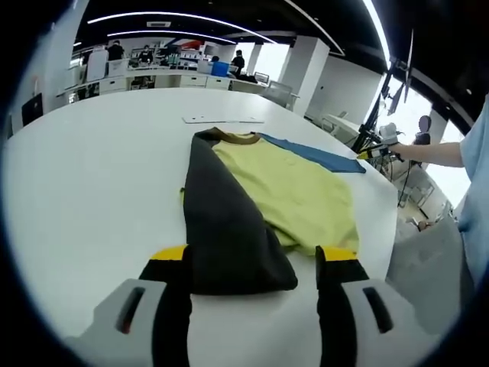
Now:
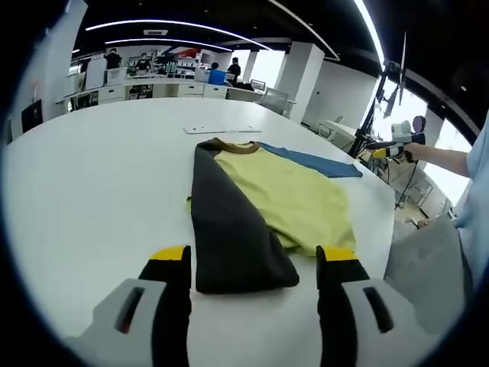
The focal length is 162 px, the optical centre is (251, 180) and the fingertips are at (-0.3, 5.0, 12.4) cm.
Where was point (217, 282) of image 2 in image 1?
[213, 281]
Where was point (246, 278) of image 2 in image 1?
[241, 279]
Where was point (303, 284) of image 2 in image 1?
[302, 284]
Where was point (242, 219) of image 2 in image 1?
[238, 213]
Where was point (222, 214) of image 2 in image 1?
[217, 207]
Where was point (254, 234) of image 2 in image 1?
[251, 229]
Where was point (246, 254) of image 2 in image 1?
[241, 252]
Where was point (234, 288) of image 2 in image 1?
[229, 289]
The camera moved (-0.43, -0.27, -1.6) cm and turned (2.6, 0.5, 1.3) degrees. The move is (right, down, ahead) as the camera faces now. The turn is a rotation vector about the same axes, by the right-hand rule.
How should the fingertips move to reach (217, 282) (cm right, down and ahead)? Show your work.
Match in image 1: (213, 281)
Lens distortion: large, but it mostly cancels out here
With the camera's turn undone = (213, 281) rotated by (-2.6, -0.5, -1.3) degrees = (213, 293)
Disparity in y = 293 − 282 = 11 px
Pixels from centre = 293 − 180 = 113 px
Depth = (focal length × move down − pixels from centre × move ahead) ÷ disparity = (162 × (-0.27) − 113 × (-1.6)) ÷ 11 = (-43.74 − (-180.8)) ÷ 11 = 137.06 ÷ 11 = 12.5 cm
Right of the camera ≈ -3.2 cm
Down from the camera ≈ 9.5 cm
Offset = (right, down, depth) − fingertips = (-3.2, 9.5, 12.5) − (-0.3, 5.0, 12.4) = (-2.9, 4.5, 0.1) cm
Would closing now pinch that exact spot? no
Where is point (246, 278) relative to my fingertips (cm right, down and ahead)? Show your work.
Match in image 1: (241, 279)
Lens distortion: too large to triangulate
Estimated depth ≈ 13.6 cm
Right of the camera ≈ -0.5 cm
Down from the camera ≈ 9.6 cm
Offset = (right, down, depth) − fingertips = (-0.5, 9.6, 13.6) − (-0.3, 5.0, 12.4) = (-0.2, 4.6, 1.2) cm
Would closing now pinch that exact spot? no
